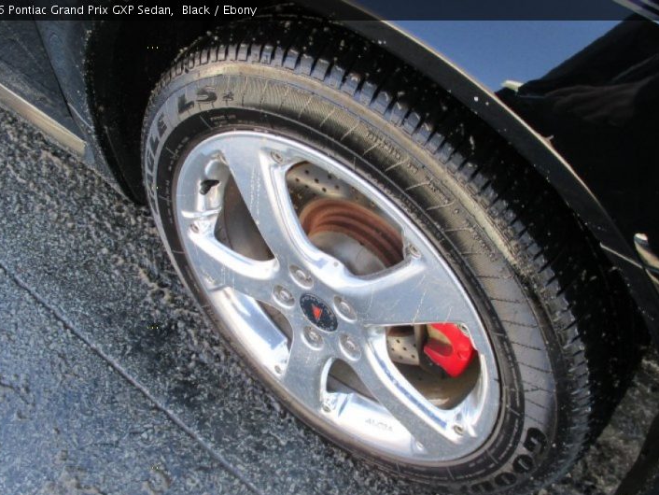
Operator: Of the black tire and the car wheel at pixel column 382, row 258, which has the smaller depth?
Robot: The black tire.
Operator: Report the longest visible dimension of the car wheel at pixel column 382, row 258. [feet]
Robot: 2.1 ft.
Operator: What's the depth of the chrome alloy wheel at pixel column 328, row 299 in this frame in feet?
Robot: 4.6 ft.
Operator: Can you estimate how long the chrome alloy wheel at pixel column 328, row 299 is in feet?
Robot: 1.6 ft.
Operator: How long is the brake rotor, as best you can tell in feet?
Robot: 1.0 ft.
